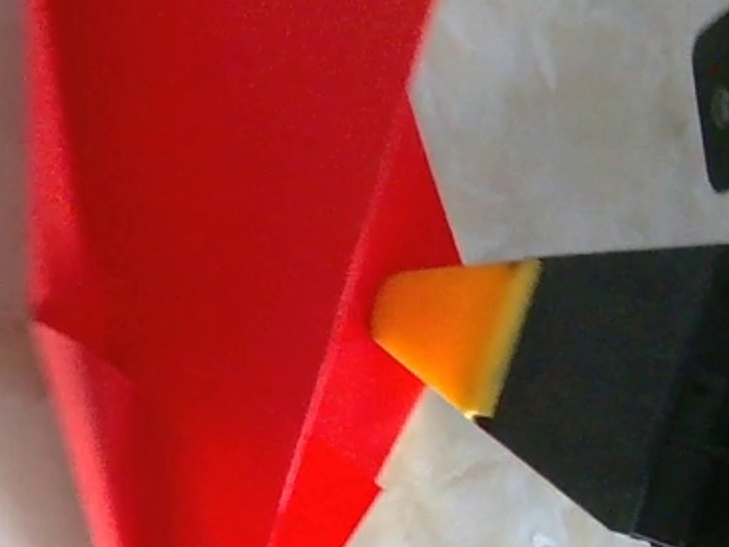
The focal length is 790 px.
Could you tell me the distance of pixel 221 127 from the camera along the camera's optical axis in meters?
0.126

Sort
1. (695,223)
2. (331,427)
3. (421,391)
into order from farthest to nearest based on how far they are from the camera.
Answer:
1. (695,223)
2. (421,391)
3. (331,427)

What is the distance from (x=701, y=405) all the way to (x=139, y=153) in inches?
4.47

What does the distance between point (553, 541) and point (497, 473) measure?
0.045 meters

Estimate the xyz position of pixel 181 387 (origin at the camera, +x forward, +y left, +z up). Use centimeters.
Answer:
(13.9, 3.3, -2.1)

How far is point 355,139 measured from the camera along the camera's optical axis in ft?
0.401

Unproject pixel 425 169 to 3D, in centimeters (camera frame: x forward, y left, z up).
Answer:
(20.2, -1.5, 2.6)

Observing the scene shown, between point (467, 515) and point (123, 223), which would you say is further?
point (467, 515)

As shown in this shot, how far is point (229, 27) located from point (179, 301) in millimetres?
46

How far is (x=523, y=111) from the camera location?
233mm

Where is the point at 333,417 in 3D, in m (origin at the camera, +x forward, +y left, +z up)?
(0.185, 0.007, -0.034)

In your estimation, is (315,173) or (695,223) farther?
(695,223)

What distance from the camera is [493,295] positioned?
0.517 feet

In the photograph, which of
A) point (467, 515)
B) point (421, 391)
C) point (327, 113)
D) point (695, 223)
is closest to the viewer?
point (327, 113)

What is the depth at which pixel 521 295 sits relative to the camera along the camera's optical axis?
0.514 ft

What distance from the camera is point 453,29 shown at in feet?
0.686

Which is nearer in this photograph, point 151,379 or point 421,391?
point 151,379

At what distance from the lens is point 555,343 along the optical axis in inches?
6.12

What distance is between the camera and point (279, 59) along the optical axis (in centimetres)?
12.1

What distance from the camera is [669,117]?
293 mm

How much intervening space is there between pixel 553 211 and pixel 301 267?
138 millimetres

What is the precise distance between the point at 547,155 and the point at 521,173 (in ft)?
0.045

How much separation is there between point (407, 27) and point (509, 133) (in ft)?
0.382
